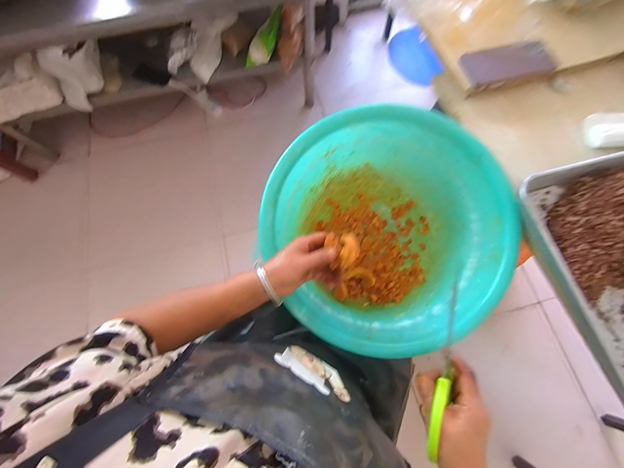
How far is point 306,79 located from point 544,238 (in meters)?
1.16

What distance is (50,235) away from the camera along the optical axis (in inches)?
52.95

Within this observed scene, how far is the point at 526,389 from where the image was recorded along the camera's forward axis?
3.320ft

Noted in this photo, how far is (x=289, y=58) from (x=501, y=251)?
3.453 ft

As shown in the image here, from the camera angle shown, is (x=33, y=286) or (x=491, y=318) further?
(x=33, y=286)

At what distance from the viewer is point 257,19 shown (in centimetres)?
100.7

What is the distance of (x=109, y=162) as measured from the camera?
1351 mm

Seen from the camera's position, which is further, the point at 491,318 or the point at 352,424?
the point at 491,318

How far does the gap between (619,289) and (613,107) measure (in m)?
0.34

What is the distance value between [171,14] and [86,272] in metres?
1.19

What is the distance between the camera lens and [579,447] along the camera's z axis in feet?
3.14

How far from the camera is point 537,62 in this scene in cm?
49.7

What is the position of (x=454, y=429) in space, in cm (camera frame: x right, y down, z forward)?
(16.6, 22.8, 31.6)

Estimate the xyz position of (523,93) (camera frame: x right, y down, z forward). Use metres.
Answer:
(0.403, -0.267, 0.517)

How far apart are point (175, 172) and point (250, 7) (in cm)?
80.1

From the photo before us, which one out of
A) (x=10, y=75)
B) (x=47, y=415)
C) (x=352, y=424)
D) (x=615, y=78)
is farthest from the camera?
(x=10, y=75)

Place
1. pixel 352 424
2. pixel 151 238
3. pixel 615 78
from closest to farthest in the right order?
1. pixel 352 424
2. pixel 615 78
3. pixel 151 238

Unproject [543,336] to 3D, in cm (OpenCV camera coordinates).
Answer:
(88.3, 39.3, 103.7)

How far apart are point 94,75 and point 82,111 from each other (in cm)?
23.0

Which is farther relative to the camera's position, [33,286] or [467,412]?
[33,286]

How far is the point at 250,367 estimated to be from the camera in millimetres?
303

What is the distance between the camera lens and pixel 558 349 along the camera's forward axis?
1.01 meters

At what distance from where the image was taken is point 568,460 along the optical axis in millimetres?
955
